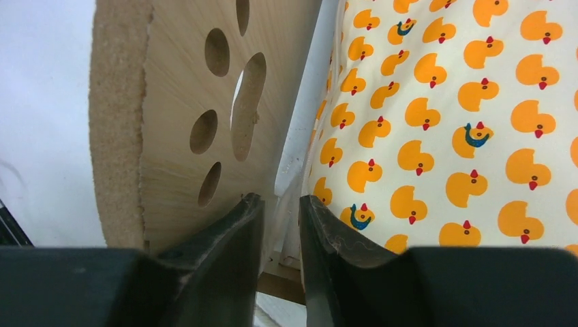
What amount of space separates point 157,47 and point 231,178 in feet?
0.245

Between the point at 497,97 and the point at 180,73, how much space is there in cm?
13.4

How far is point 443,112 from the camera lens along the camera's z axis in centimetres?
13.7

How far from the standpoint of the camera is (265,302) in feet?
0.936

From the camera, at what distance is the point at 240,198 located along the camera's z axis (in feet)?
0.490

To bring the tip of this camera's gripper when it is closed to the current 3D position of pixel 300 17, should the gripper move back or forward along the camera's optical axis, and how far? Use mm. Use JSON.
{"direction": "forward", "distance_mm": 30}

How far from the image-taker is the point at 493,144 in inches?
4.98

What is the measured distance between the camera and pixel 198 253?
0.074 m

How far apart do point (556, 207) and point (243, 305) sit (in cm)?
12.7

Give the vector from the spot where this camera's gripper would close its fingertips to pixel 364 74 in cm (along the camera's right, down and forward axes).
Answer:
(4.6, -6.7, 1.5)

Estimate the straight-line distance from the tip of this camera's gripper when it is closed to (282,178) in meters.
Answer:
0.156

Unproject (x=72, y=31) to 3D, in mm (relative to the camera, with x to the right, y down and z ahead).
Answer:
(-265, -163, 361)

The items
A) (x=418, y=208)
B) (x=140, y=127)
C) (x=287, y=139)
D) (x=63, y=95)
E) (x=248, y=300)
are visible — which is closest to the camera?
(x=140, y=127)

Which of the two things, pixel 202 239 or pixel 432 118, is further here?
pixel 432 118

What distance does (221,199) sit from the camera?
0.406 feet

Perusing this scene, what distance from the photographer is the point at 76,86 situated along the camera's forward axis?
34.7cm

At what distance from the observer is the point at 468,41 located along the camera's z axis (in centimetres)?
14.0

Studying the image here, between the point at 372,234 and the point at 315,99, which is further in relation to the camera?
the point at 315,99

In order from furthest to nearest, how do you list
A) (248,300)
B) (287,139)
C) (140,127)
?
(287,139), (248,300), (140,127)

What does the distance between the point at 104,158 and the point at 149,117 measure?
13 millimetres

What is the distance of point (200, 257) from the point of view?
0.070 metres

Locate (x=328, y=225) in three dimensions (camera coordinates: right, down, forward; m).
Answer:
(0.014, 0.021, 0.099)

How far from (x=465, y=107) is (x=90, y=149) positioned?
0.473 ft

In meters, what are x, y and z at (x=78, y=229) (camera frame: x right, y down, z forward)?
(-0.224, 0.071, 0.316)

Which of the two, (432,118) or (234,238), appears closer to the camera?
(234,238)

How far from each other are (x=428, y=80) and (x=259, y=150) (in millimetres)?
94

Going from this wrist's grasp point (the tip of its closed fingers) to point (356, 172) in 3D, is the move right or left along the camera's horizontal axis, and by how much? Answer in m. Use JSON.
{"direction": "right", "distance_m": 0.037}
